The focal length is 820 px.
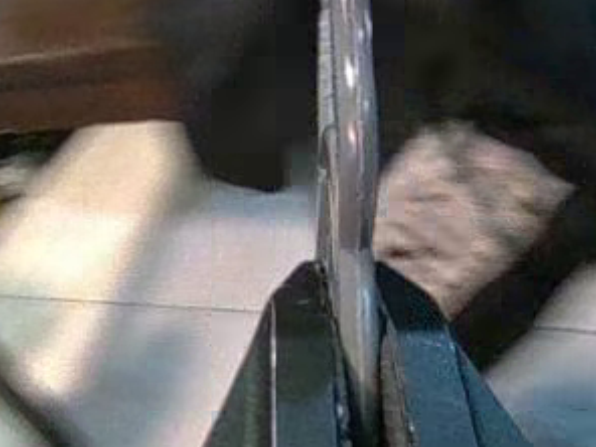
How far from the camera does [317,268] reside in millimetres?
98

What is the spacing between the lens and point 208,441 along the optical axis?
78 mm

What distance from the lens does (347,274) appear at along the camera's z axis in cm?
8.9

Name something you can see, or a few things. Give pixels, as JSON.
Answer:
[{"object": "hanger wire", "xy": [345, 5]}]

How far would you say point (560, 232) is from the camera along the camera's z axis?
0.388 meters

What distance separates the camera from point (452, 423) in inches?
2.96

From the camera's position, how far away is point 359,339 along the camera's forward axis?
0.277 ft

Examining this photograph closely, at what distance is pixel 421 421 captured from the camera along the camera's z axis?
0.075 meters
